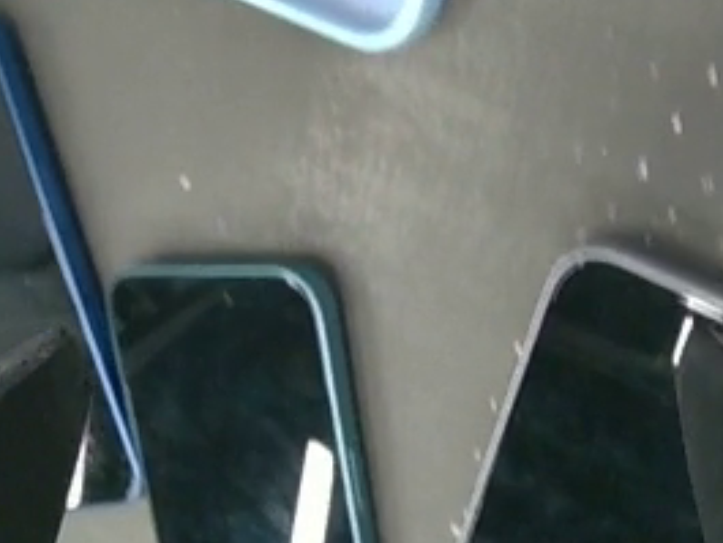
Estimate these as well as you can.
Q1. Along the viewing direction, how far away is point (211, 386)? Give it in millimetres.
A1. 281 millimetres.

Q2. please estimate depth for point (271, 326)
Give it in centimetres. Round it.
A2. 27 centimetres.

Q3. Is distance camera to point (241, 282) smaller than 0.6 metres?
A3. Yes.

